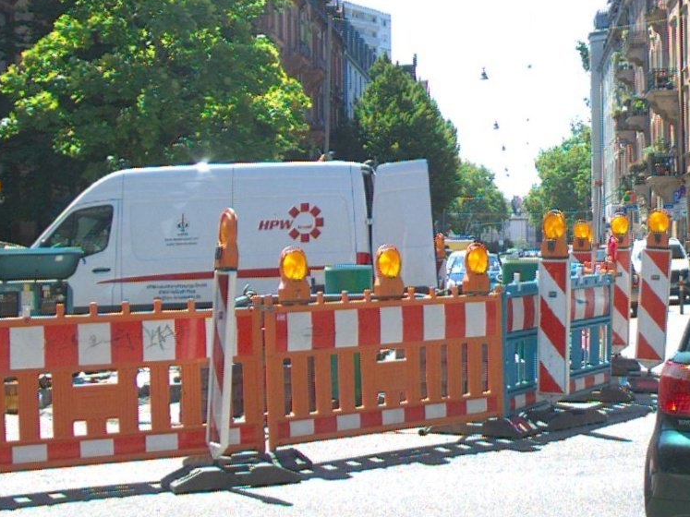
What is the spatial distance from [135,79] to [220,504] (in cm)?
2441

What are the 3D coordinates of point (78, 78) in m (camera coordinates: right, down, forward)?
(-4.93, -3.24, 28.99)

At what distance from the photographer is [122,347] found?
32.7 ft

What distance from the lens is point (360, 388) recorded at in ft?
41.7

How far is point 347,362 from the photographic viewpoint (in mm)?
12580

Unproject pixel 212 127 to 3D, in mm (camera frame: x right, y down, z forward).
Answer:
(-2548, -2452, 29925)

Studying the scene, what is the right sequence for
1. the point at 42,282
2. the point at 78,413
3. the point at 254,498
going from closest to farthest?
1. the point at 254,498
2. the point at 78,413
3. the point at 42,282

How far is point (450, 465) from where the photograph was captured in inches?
386

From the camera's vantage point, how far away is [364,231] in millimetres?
20846

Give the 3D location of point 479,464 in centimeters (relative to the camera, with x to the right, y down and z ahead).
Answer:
(88, 130, 984)

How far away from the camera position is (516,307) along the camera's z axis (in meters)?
11.8

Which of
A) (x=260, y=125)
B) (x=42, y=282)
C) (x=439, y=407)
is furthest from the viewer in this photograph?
(x=260, y=125)

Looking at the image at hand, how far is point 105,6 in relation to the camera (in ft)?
103

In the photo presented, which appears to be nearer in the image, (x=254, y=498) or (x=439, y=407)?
(x=254, y=498)

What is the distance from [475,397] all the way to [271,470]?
231cm

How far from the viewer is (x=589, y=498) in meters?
8.51

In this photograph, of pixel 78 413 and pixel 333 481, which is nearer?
pixel 333 481

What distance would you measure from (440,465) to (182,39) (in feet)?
68.2

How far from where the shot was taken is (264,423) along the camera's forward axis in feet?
33.7

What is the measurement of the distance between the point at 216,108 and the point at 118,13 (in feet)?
12.0

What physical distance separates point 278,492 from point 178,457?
1.61 m

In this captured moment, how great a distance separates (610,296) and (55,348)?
5302 millimetres
